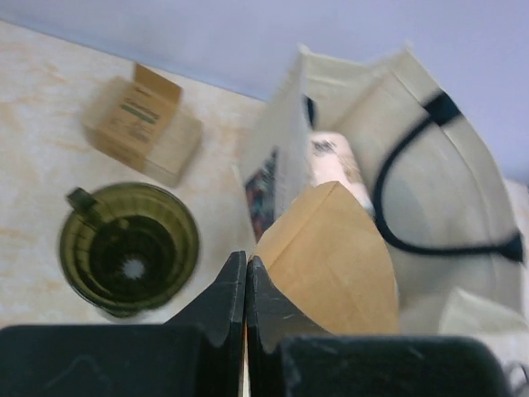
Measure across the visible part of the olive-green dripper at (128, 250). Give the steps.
Actual size ≈ 10.3 cm
Edges: (59, 250), (198, 250)
Size in pixels = 198 − 59 = 139 px
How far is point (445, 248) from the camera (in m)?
0.390
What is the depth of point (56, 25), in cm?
55.1
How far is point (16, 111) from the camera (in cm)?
49.8
